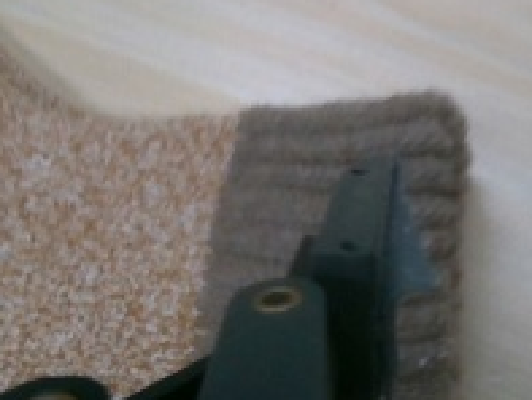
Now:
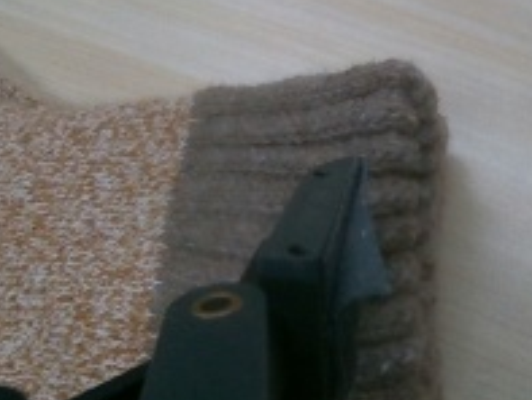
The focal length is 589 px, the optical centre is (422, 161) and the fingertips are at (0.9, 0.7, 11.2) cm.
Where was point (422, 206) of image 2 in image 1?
[453, 221]
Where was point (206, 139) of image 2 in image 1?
[252, 154]
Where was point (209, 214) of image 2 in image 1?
[254, 223]
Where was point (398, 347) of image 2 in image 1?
[433, 345]
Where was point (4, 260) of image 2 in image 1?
[56, 259]
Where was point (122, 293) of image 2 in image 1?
[170, 292]
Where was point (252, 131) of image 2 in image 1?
[298, 148]
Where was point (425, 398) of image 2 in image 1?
[455, 391]
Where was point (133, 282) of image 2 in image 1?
[181, 282]
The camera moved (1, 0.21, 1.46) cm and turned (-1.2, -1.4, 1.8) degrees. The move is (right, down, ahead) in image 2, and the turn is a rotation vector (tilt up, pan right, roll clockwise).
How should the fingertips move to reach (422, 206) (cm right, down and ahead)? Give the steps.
Match in image 1: (453, 221)
Lens distortion: small
Without the rotation = (453, 221) rotated by (1.2, 1.4, -1.8) degrees = (469, 207)
Shift in x = 469 - 422 = 47 px
Pixels from centre = 469 - 422 = 47 px
Depth = (focal length * move right - pixels from centre * move ahead) / shift = (589 * 1 - 47 * 1.46) / 47 = (589 - 68.62) / 47 = 520.38 / 47 = 11.1 cm
Right of the camera = (x - centre x) * depth / focal length = (422 - 422) * 11.1 / 589 = 0.0 cm
Down from the camera = (y - centre y) * depth / focal length = (206 - 161) * 11.1 / 589 = 0.8 cm
From the fingertips = (right, down, depth) - fingertips = (0.0, 0.8, 11.1) - (0.9, 0.7, 11.2) = (-0.9, 0.1, -0.1) cm
Would the fingertips close on that exact spot? yes
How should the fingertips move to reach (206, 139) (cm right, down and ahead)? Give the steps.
Match in image 1: (252, 154)
Lens distortion: small
Without the rotation = (252, 154) rotated by (1.2, 1.4, -1.8) degrees = (267, 147)
Shift in x = 267 - 206 = 61 px
Pixels from centre = 267 - 422 = -155 px
Depth = (focal length * move right - pixels from centre * move ahead) / shift = (589 * 1 - (-155) * 1.46) / 61 = (589 - (-226.3)) / 61 = 815.3 / 61 = 13.4 cm
Right of the camera = (x - centre x) * depth / focal length = (206 - 422) * 13.4 / 589 = -4.9 cm
Down from the camera = (y - centre y) * depth / focal length = (139 - 161) * 13.4 / 589 = -0.5 cm
From the fingertips = (right, down, depth) - fingertips = (-4.9, -0.5, 13.4) - (0.9, 0.7, 11.2) = (-5.8, -1.2, 2.2) cm
Would the fingertips close on that exact spot? no
